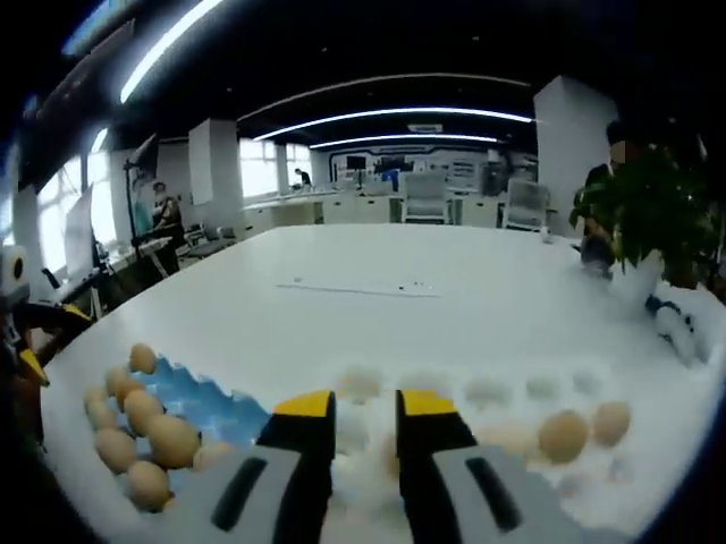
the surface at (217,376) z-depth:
21.7 centimetres
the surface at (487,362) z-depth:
22.4 centimetres
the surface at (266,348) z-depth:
26.9 centimetres
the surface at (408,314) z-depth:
32.7 centimetres
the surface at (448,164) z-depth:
558.6 centimetres
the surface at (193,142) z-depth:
293.1 centimetres
